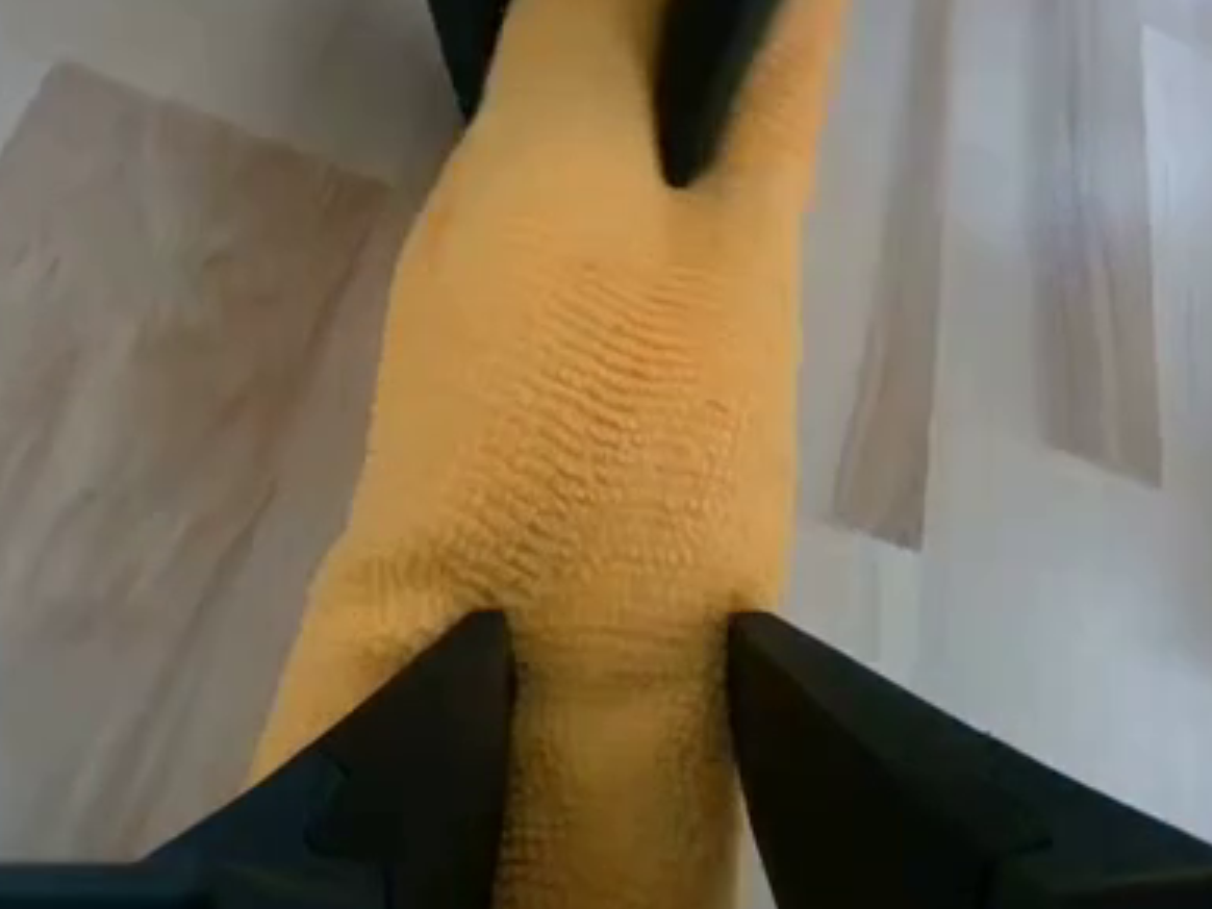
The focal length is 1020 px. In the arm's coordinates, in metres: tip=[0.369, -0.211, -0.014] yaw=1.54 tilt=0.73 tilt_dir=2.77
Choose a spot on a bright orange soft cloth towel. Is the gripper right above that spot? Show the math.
Bright orange soft cloth towel: pixel (576, 491)
Going straight down, the gripper lands at: (605, 661)
Gap right in the image ≈ -0.004 m
Gap up in the image ≈ 0.016 m
Image right, in the arm's axes = (cos(yaw), sin(yaw)) = (cos(1.54), sin(1.54)) = (0.031, 1.000)
Image up, in the arm's axes = (-sin(yaw), cos(yaw)) = (-1.000, 0.031)
Move = gap right × image right + gap up × image up = -0.004 × (0.031, 1.000) + 0.016 × (-1.000, 0.031) = (-0.016, -0.004) m
New position = tip + move = (0.369, -0.211) + (-0.016, -0.004) = (0.353, -0.215) m
Length of the move = √((-0.016)² + (-0.004)²) = 0.016 m
Lined up (within 0.02 m)? 0.016 < 0.02, so yes
